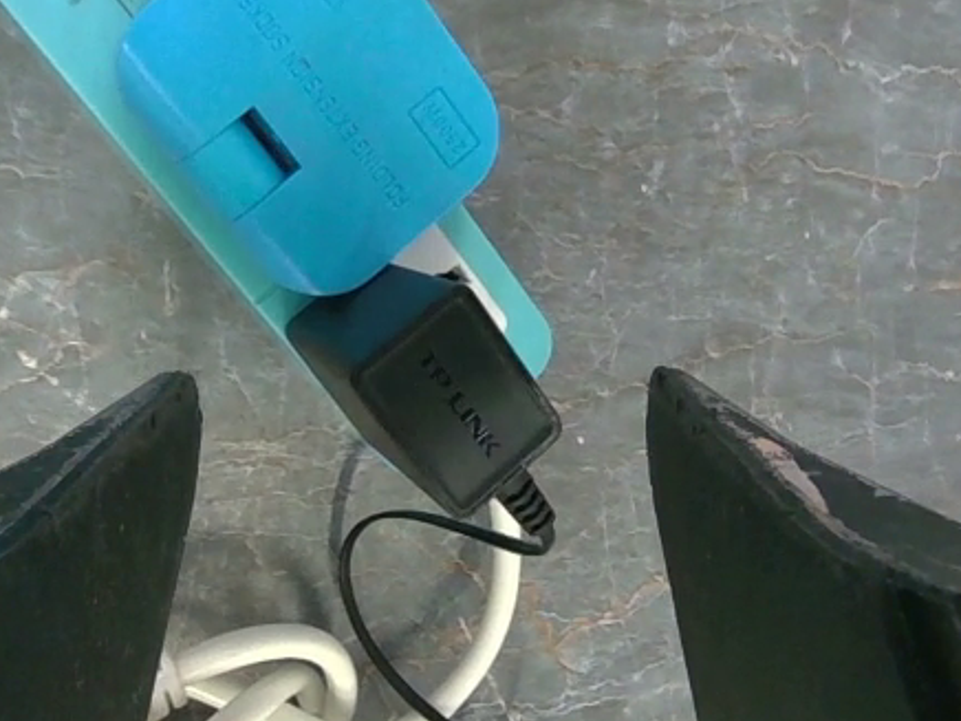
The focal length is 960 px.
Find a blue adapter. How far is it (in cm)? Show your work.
Position in the image: (303, 87)
Edge pixels: (201, 189), (427, 3)
Apparent span = √((427 - 201)² + (189 - 3)²) = 293 px
True span ≈ 5.5 cm
Distance = focal length × true span / apparent span = 960 × 5.5 / 293 = 18.0 cm
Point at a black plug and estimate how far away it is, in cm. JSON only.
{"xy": [400, 340], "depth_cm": 15.5}
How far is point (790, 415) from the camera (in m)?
0.285
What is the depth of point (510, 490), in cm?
16.8
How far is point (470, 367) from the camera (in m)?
0.159
